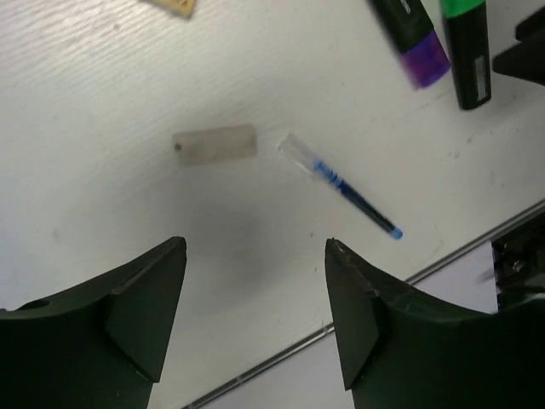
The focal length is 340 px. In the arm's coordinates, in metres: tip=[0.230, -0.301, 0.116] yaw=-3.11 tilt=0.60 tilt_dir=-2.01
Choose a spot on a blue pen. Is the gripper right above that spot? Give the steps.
Blue pen: pixel (292, 146)
Where the gripper would land: (218, 184)
Error right in the image ≈ 0.055 m
Error up in the image ≈ 0.024 m
Image right, in the arm's axes = (cos(yaw), sin(yaw)) = (cos(-3.11), sin(-3.11)) = (-1.000, -0.032)
Image up, in the arm's axes = (-sin(yaw), cos(yaw)) = (0.032, -1.000)
Move = error right × image right + error up × image up = 0.055 × (-1.000, -0.032) + 0.024 × (0.032, -1.000) = (-0.054, -0.026) m
Target = tip + move = (0.230, -0.301) + (-0.054, -0.026) = (0.176, -0.327) m
Distance to move = √((-0.054)² + (-0.026)²) = 0.060 m
Lined up (within 0.02 m)? 0.060 ≥ 0.02, so no
